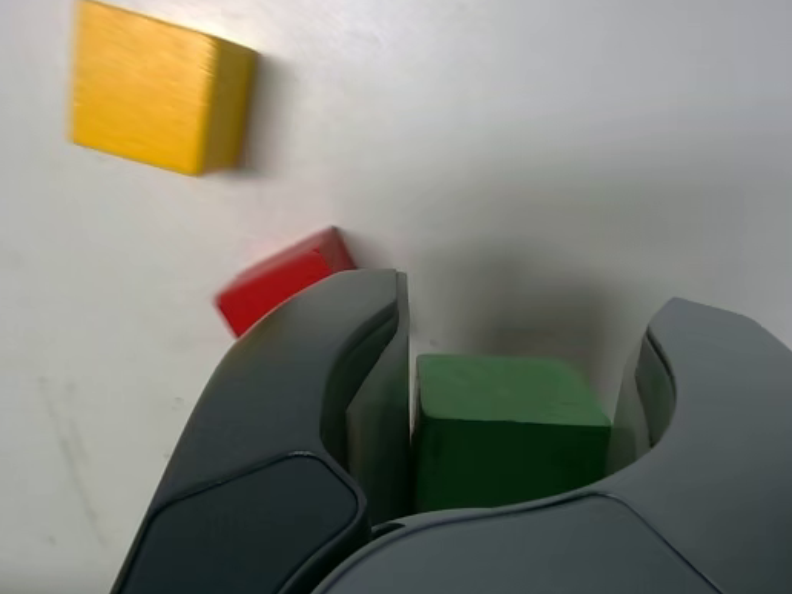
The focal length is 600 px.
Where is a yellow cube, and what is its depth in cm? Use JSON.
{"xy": [158, 85], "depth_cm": 17.0}
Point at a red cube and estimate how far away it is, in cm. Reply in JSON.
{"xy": [284, 280], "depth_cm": 19.8}
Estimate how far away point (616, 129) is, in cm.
21.1
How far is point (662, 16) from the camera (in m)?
0.20
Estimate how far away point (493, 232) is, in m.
0.23
